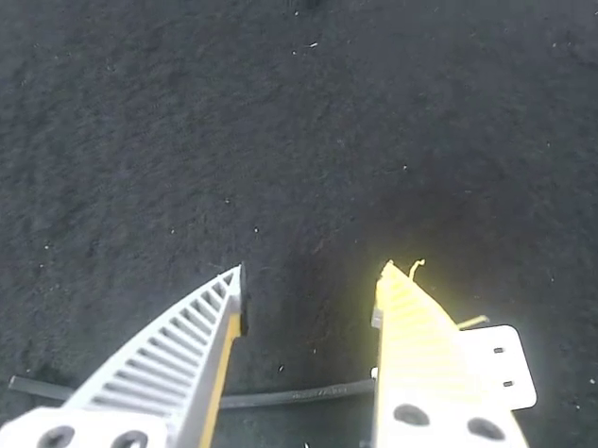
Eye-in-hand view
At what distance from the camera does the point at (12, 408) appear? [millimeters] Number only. 152
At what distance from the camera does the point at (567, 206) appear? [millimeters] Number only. 222
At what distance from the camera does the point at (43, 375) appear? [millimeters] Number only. 161
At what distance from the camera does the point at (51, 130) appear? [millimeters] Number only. 201
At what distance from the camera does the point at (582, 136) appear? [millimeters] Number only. 242
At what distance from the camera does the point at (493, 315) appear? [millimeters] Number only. 194
